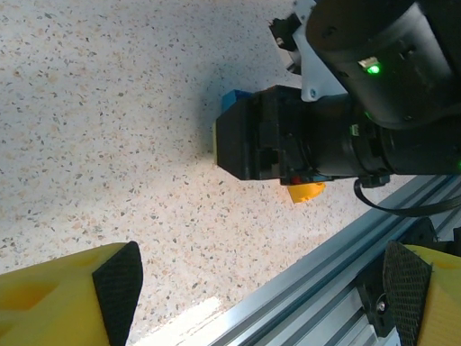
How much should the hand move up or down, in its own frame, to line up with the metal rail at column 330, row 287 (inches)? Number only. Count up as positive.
-9.1
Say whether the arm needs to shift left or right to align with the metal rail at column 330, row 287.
right
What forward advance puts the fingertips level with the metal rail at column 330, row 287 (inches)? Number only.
7.2
